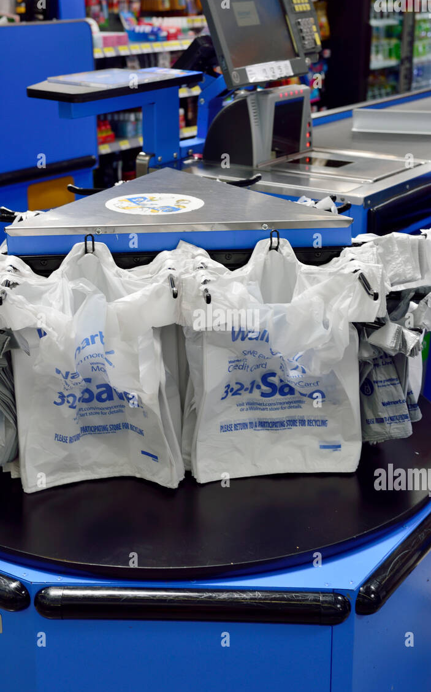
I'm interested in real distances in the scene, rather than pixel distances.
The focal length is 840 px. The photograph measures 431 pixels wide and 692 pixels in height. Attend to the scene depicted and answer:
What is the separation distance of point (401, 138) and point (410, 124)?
0.10 m

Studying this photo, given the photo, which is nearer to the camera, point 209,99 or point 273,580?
point 273,580

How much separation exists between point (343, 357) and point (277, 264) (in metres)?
0.24

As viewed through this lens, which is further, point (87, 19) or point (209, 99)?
point (87, 19)

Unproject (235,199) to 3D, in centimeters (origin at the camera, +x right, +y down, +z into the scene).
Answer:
(5, -34, 197)

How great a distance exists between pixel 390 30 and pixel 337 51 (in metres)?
1.12

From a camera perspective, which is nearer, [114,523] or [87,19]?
[114,523]

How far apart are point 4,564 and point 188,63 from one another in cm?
200

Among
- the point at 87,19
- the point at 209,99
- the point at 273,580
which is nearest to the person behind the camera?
the point at 273,580

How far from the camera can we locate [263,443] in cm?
184

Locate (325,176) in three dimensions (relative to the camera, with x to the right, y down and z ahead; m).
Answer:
(0.40, -0.61, 3.02)

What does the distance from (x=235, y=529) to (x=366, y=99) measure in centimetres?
667

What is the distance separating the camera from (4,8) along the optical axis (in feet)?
15.7

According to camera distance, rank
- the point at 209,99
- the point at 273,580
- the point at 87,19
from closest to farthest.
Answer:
the point at 273,580 < the point at 209,99 < the point at 87,19

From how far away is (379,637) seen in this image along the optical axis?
169cm

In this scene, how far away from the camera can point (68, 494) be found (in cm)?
180

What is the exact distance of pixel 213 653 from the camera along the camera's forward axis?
1.62 meters

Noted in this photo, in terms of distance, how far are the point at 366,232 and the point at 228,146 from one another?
67cm

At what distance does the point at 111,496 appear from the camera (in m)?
1.80

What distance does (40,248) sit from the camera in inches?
67.3

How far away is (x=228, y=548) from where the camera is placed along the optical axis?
5.43 ft

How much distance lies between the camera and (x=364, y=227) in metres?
2.79

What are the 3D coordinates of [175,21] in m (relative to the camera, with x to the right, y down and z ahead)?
(-0.29, -2.32, 6.04)
